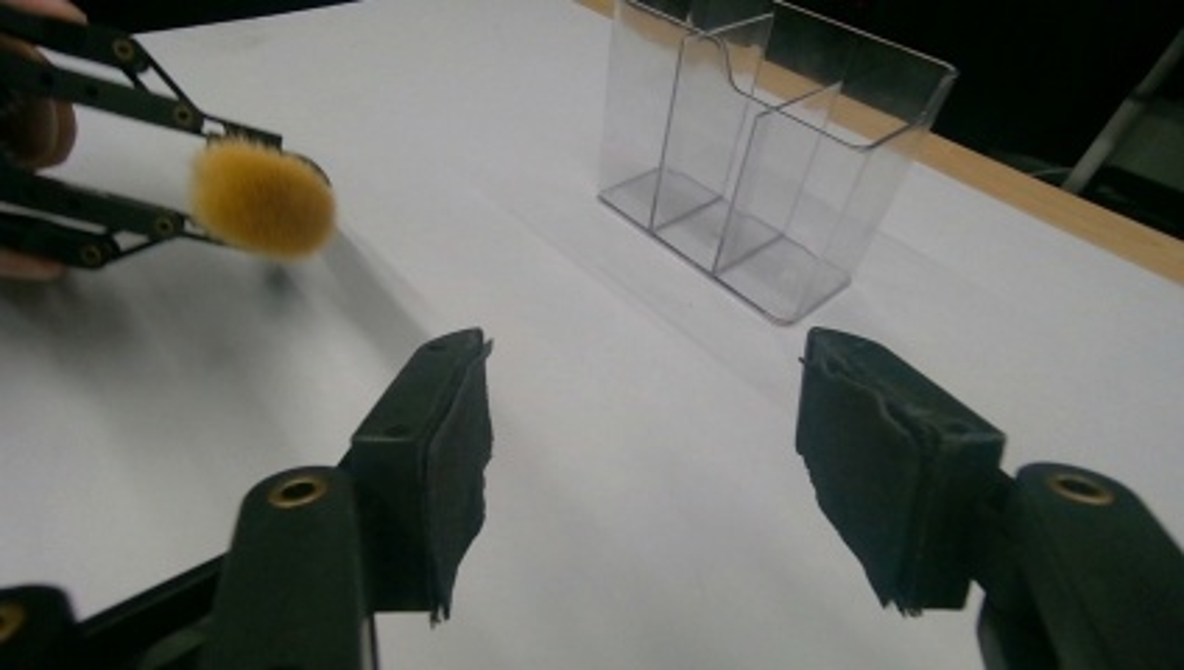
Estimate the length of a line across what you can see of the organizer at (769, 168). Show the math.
Real size ≈ 13.4 cm
Edges: (609, 64), (885, 205)
Size in pixels = √((885 - 609)² + (205 - 64)²) = 310 px
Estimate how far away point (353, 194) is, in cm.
30.7
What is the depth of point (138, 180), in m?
0.299
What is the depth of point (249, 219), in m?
0.198
